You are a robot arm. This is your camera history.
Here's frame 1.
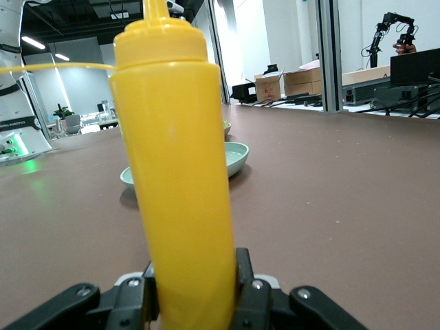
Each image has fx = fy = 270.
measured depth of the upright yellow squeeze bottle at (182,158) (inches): 3.8
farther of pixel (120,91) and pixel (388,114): pixel (388,114)
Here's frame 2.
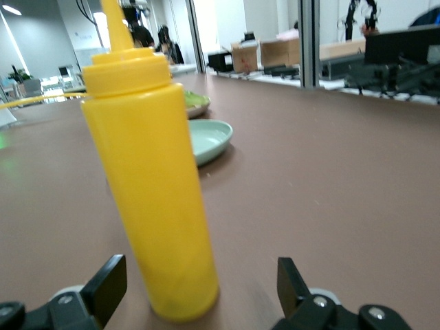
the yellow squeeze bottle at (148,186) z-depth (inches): 4.6
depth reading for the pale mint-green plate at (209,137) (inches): 17.9
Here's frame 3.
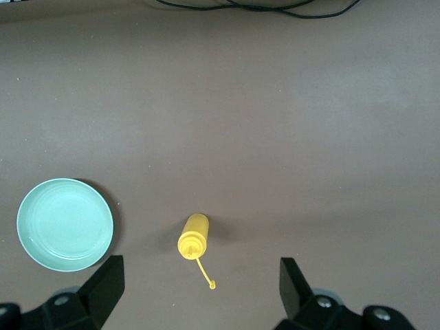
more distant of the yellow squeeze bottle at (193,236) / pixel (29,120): pixel (29,120)
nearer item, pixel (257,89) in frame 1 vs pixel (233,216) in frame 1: pixel (233,216) in frame 1
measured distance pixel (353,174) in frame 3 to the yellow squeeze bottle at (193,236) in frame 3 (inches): 14.6
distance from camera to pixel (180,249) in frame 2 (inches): 5.3
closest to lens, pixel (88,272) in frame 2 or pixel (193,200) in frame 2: pixel (193,200) in frame 2
